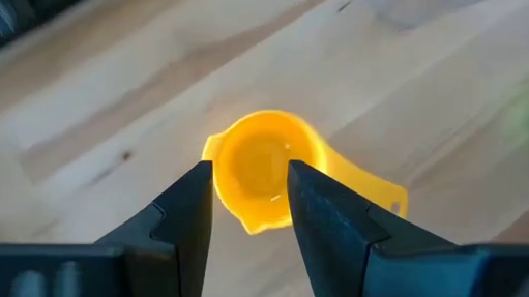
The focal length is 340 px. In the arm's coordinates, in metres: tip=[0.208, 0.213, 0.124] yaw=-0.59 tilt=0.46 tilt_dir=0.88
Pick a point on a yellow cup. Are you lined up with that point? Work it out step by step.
Yellow cup: at (266, 178)
Spot straight below the gripper: (231, 167)
Gap right in the picture ≈ 0.027 m
Gap up in the picture ≈ -0.008 m
Picture right, in the arm's axes = (cos(yaw), sin(yaw)) = (cos(-0.59), sin(-0.59)) = (0.831, -0.556)
Picture up, in the arm's axes = (-sin(yaw), cos(yaw)) = (0.556, 0.831)
Move = gap right × picture right + gap up × picture up = 0.027 × (0.831, -0.556) + (-0.008) × (0.556, 0.831) = (0.018, -0.022) m
Target = tip + move = (0.208, 0.213) + (0.018, -0.022) = (0.226, 0.191) m
Distance to move = √(0.018² + (-0.022)²) = 0.028 m
Lined up (within 0.02 m)? 0.028 ≥ 0.02, so no
